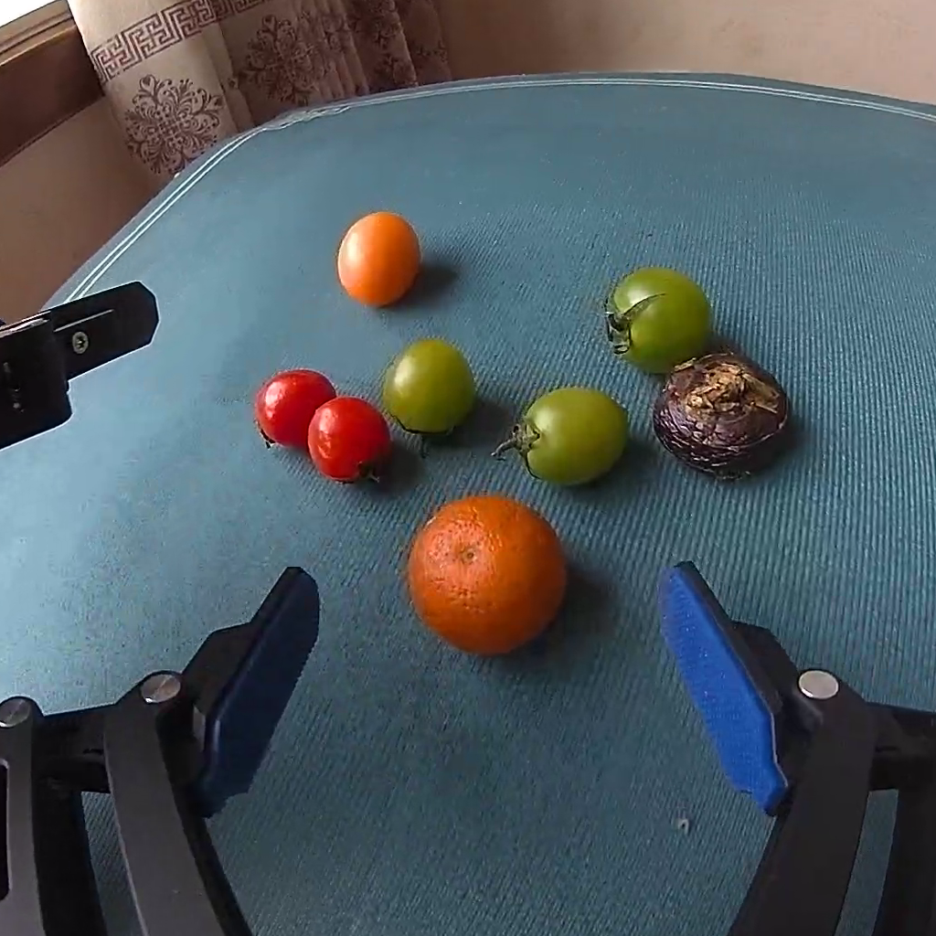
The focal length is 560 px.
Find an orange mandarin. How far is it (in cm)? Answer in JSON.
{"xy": [486, 573], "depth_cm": 12.2}
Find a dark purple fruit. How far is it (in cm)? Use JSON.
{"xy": [721, 415], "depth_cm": 14.6}
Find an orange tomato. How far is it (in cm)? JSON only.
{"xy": [378, 258], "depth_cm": 22.1}
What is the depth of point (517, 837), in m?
0.107
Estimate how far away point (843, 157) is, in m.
0.266
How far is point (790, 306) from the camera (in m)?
0.195
